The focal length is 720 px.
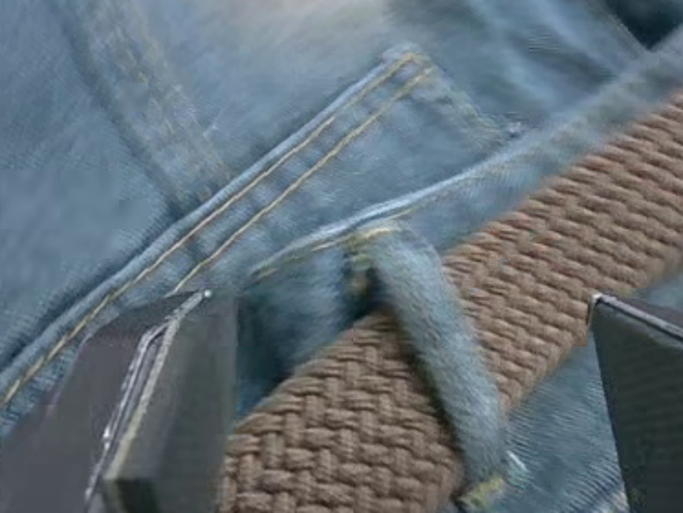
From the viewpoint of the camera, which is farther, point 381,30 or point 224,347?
point 381,30

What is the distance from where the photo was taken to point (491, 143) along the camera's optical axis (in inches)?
6.29

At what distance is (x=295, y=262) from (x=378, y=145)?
0.123ft

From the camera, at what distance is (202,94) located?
0.14m

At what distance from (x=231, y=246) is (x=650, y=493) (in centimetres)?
7.9

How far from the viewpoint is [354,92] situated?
155 millimetres

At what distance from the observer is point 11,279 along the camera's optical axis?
0.11 metres

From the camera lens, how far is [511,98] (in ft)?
0.55

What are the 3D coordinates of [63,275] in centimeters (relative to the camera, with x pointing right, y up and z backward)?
(-4.4, -0.3, -11.5)

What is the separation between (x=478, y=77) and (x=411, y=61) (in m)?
0.02

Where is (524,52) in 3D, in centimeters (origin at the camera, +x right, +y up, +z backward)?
(4.4, 4.9, -17.7)

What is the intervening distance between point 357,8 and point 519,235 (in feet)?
0.23

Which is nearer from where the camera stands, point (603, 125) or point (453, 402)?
point (453, 402)

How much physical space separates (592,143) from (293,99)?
0.207 feet

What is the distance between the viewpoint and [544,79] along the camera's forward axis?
0.17m

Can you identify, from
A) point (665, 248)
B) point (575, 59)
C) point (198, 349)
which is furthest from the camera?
point (575, 59)

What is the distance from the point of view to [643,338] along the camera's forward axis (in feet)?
0.28

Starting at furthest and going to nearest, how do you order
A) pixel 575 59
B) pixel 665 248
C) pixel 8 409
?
pixel 575 59 → pixel 665 248 → pixel 8 409

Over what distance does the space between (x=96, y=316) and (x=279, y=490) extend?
41mm

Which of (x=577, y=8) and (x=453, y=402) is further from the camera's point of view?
(x=577, y=8)

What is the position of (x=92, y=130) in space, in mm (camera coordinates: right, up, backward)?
(-44, 22, -130)

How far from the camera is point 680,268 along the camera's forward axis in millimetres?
146

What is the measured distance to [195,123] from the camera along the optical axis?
0.14m
